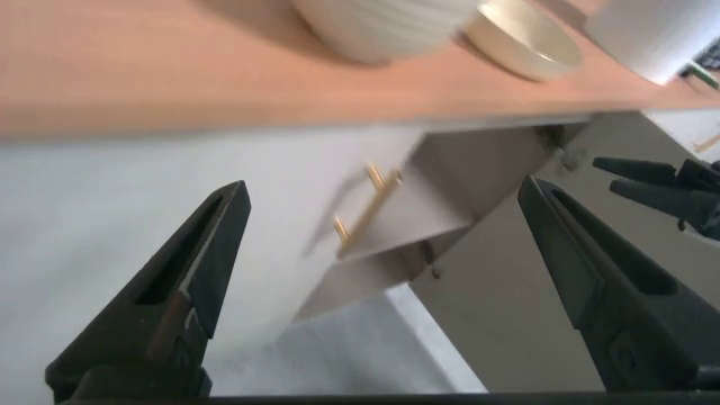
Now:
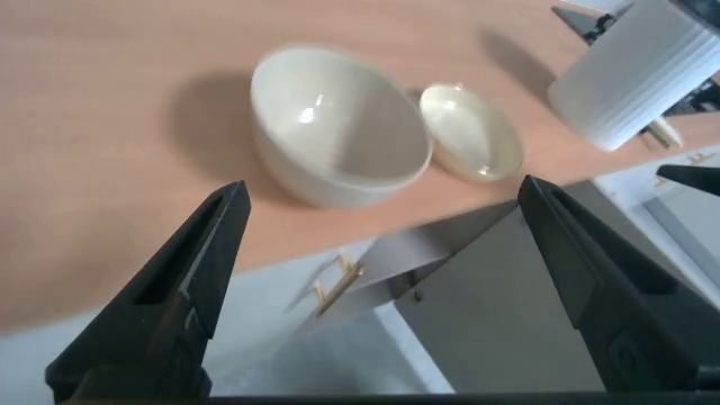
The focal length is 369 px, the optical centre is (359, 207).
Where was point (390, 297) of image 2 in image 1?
[405, 277]
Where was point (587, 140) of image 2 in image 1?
[633, 70]
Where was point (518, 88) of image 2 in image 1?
[552, 18]
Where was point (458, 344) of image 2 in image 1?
[482, 324]
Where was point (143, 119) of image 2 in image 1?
out of view
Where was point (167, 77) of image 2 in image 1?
out of view
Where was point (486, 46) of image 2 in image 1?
out of view
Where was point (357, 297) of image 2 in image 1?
[370, 277]
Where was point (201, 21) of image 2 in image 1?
out of view
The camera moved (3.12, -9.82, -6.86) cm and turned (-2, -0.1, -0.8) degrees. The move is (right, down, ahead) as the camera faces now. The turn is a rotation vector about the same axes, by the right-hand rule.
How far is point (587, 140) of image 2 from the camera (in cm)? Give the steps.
Match in image 1: (633, 70)
Lens distortion: small
Corrected for the turn = (633, 70) rotated by (2, 0.1, 0.8) degrees = (640, 59)
Parallax in y = 59 - 140 = -81 px
Pixels from centre = 59 - 207 = -148 px
Depth = (focal length × move down - pixels from centre × move ahead) / parallax = (369 × (-9.82) - (-148) × (-6.86)) / (-81) = (-3623.58 - 1015.28) / (-81) = -4638.86 / (-81) = 57.3 cm
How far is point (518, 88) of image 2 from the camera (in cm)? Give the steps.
Match in image 1: (552, 18)
Lens distortion: small
Corrected for the turn = (552, 18) rotated by (2, 0.1, 0.8) degrees = (559, 4)
Parallax in y = 4 - 88 = -84 px
Pixels from centre = 4 - 207 = -203 px
Depth = (focal length × move down - pixels from centre × move ahead) / parallax = (369 × (-9.82) - (-203) × (-6.86)) / (-84) = (-3623.58 - 1392.58) / (-84) = -5016.16 / (-84) = 59.7 cm
